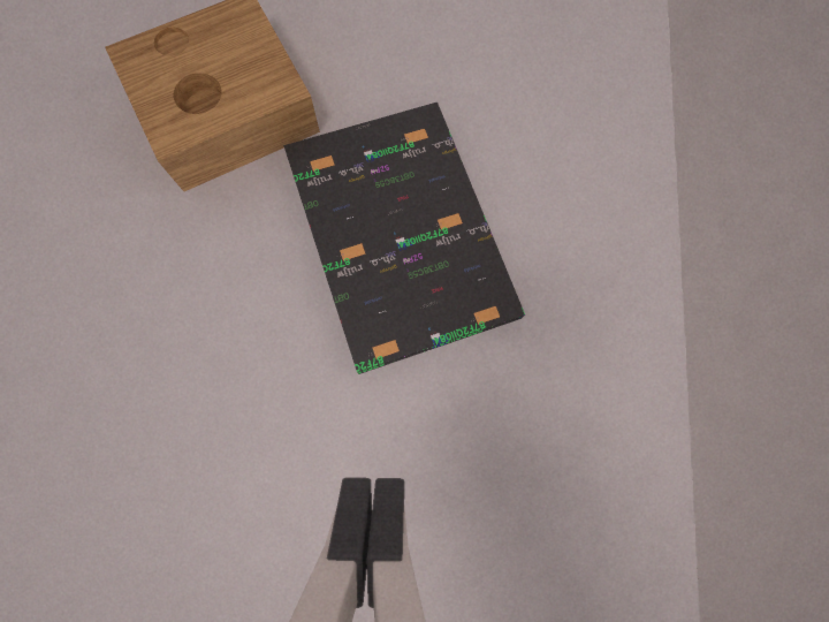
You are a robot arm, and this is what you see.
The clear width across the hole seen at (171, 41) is 1.1 in.
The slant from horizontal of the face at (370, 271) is 0°.
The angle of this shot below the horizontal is 75°.
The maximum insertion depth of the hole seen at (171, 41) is 0.2 in.
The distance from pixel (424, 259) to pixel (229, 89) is 8.2 in.
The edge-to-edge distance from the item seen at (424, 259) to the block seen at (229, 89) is 0.3 in.
